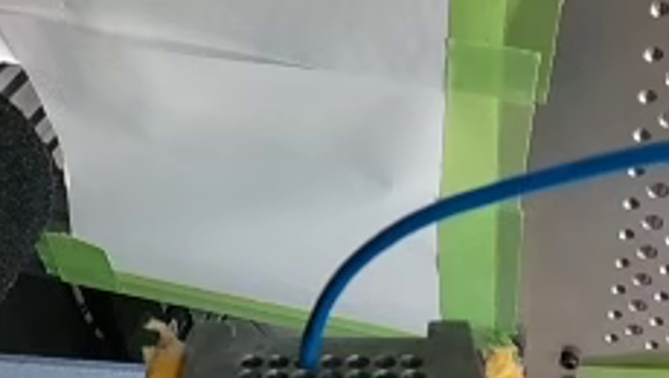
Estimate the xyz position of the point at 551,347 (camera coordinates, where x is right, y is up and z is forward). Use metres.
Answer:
(0.122, -0.089, 0.490)

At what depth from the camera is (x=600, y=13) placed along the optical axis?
341mm

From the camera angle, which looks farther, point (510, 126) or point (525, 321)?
point (525, 321)

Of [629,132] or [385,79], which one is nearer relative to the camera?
[629,132]

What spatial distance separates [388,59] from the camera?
1.284 ft

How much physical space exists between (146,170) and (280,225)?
0.093 meters

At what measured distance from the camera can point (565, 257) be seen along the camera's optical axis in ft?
1.436

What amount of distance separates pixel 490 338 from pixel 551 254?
0.283ft

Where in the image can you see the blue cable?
[510, 190]

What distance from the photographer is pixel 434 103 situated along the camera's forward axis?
39.7cm

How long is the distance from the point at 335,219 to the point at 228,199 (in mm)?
70

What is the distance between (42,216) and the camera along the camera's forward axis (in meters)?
0.529

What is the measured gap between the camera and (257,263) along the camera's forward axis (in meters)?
0.534

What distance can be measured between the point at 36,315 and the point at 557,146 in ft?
2.223

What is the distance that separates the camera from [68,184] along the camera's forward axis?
1.893ft

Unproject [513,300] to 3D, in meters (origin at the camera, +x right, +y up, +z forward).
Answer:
(0.097, -0.061, 0.473)

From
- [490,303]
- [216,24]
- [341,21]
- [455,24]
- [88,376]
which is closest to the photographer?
[455,24]

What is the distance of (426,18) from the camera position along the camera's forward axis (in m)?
0.369
